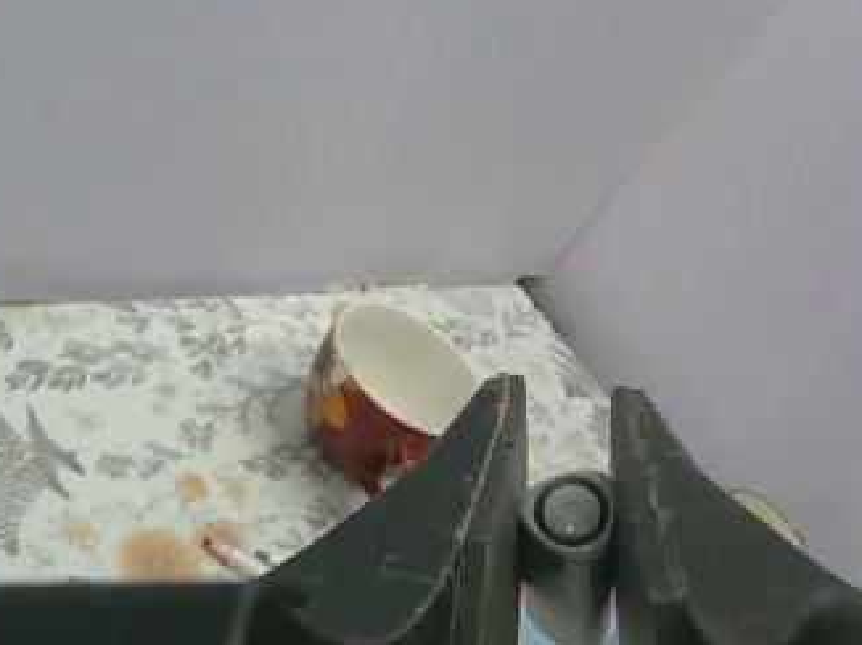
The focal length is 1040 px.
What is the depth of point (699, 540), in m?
0.088
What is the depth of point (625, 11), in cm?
77.8
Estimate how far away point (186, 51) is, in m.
0.543
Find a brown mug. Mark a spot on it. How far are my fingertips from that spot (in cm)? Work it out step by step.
Where the fingertips would meet: at (567, 404), depth ≈ 14.9 cm
Brown mug: at (371, 355), depth ≈ 66.4 cm
Forward = object depth − fingertip depth = 66.4 − 14.9 = 51.5 cm
Right of the fingertips ≈ -13.0 cm
Down from the fingertips ≈ 3.1 cm
Total distance = √(forward² + right² + down²) = √(51.5² + (-13.0)² + 3.1²) = 53.2 cm
